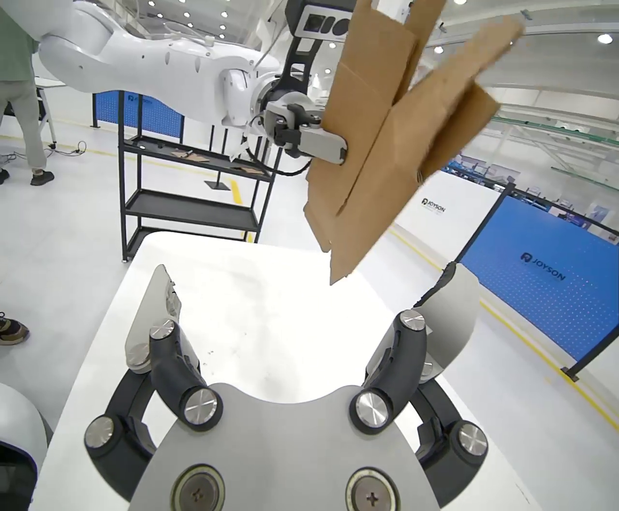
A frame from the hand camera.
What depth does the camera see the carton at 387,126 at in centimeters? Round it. Maybe 13 cm.
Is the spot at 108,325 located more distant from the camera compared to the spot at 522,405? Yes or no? No.
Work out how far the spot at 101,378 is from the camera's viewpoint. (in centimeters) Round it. Estimated at 29 cm.
